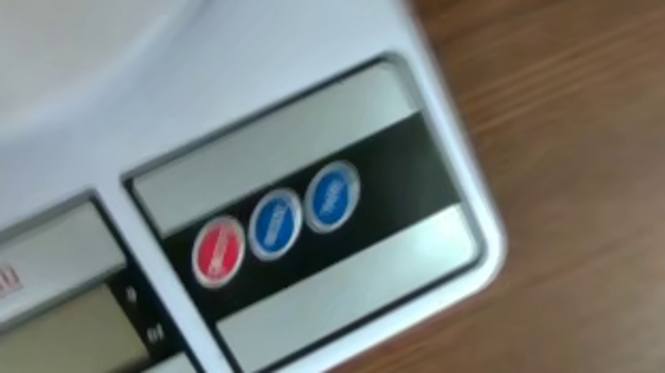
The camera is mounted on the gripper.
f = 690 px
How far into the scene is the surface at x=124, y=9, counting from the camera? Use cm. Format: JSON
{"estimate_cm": 14.6}

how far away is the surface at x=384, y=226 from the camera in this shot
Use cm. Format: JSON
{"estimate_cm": 16.5}

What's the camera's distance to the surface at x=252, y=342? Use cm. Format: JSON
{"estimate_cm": 16.6}

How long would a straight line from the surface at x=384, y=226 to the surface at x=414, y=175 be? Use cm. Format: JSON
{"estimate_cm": 1.4}

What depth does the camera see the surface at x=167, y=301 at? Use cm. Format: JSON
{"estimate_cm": 16.4}

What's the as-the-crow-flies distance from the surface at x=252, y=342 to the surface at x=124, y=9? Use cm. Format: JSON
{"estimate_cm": 7.6}

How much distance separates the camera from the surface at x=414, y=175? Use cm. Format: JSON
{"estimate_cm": 16.5}

